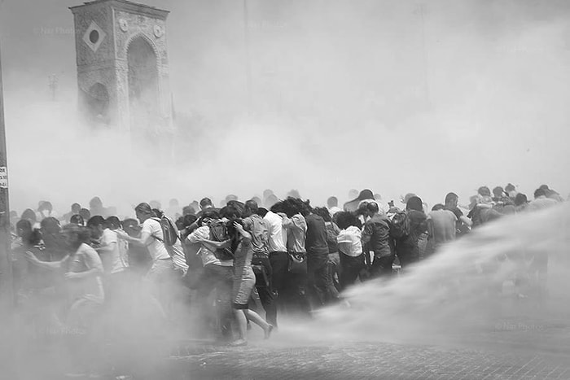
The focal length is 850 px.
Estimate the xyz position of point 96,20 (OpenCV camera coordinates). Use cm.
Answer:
(-397, -356, 1794)

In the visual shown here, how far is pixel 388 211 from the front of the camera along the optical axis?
1189cm

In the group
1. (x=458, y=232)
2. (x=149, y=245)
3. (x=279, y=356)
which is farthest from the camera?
(x=458, y=232)

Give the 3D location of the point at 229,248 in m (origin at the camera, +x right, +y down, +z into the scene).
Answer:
(-0.55, 0.57, 8.34)

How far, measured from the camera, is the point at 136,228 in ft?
30.7

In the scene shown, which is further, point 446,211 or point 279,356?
point 446,211

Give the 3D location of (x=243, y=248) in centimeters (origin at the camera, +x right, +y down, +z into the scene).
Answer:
(-40, 56, 816)

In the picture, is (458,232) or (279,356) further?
(458,232)

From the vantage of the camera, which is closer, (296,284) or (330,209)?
(296,284)

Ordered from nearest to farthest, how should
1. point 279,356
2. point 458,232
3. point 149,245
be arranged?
point 279,356 → point 149,245 → point 458,232

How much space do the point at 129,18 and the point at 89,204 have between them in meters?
4.64

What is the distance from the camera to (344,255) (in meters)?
9.85

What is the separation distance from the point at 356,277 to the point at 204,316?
6.36 ft

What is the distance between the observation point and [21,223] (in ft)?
30.5

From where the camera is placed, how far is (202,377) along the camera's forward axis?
659 centimetres

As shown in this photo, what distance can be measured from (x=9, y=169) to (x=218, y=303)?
9.97 meters

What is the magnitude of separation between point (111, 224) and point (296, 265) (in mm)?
2195

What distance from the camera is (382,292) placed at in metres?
8.96

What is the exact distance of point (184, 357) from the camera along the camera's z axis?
7.47 m

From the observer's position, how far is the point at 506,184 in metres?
20.9

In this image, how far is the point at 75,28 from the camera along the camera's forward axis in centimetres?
1800

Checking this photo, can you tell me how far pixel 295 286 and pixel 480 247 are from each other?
6.51 ft

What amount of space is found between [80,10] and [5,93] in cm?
235
